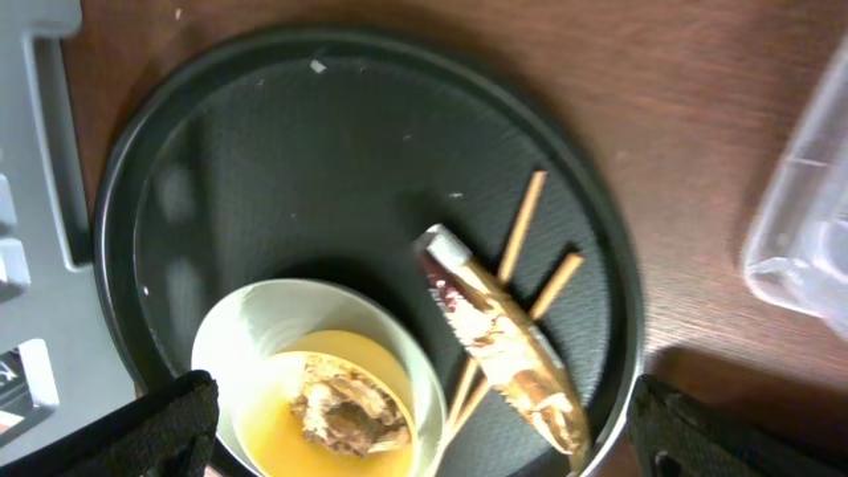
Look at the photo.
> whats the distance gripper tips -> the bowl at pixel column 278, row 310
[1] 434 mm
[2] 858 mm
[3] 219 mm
[3]
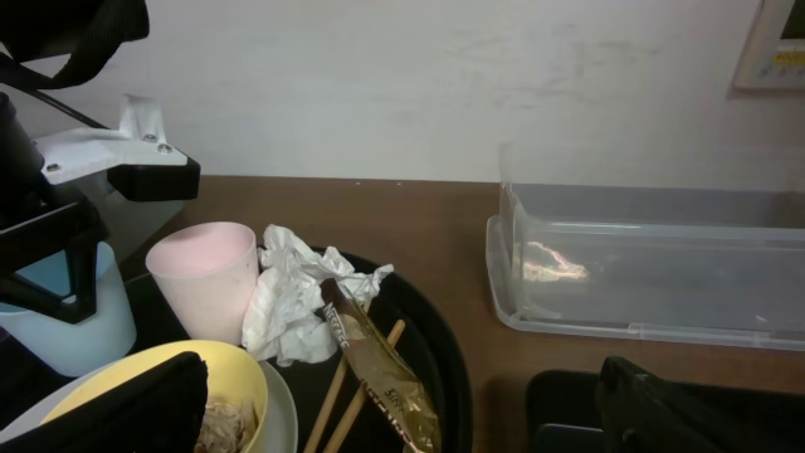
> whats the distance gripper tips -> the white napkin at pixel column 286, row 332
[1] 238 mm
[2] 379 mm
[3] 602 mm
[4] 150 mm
[1]
